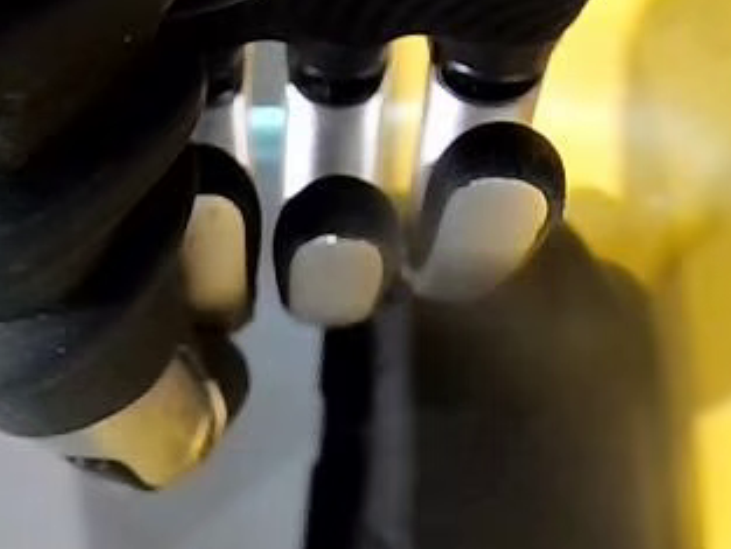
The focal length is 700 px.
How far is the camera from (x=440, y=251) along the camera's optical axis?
5.57 inches

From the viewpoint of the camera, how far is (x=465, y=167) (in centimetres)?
12.7

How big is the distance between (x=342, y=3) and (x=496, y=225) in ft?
0.17

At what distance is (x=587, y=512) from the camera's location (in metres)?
0.14

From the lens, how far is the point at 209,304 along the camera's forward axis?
11.8 centimetres

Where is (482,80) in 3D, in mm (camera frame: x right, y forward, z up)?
(18, 122, 31)

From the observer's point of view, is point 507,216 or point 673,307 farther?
point 673,307

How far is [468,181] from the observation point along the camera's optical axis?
0.413 feet

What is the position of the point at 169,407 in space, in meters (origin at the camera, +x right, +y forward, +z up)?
(-0.029, 0.101, -0.020)

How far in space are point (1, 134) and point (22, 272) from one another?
0.047 feet

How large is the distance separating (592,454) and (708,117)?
0.11 meters

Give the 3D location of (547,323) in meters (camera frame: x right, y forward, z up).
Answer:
(0.037, 0.158, -0.011)

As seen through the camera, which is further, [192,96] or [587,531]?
[587,531]

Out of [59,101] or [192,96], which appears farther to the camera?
[192,96]

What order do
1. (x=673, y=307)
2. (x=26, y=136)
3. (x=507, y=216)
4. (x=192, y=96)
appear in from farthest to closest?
1. (x=673, y=307)
2. (x=507, y=216)
3. (x=192, y=96)
4. (x=26, y=136)

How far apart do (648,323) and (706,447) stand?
0.06 metres

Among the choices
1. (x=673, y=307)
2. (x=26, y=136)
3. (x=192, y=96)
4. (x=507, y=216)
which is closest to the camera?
(x=26, y=136)

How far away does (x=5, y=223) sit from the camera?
5.6 centimetres

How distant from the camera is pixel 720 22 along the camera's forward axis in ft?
0.67

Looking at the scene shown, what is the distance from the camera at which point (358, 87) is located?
0.419 feet

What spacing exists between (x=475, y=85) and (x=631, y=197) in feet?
0.38

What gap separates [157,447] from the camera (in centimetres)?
10.4

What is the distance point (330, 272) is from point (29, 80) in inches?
3.28
